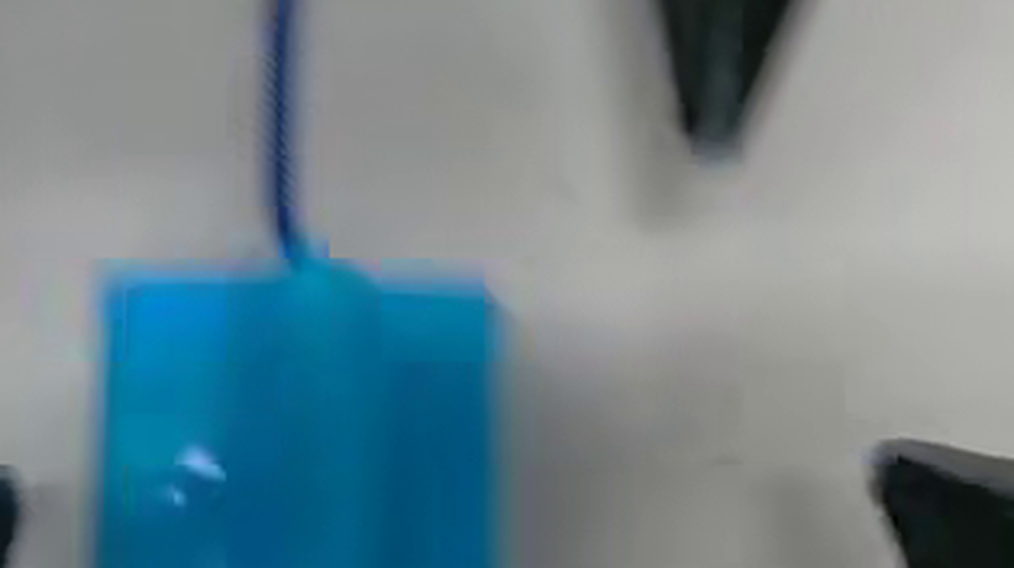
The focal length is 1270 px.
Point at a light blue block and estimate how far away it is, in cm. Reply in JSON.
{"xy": [298, 427], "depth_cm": 10.0}
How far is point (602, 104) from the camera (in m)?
0.12
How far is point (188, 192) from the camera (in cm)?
11.7
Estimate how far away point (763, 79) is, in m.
0.10
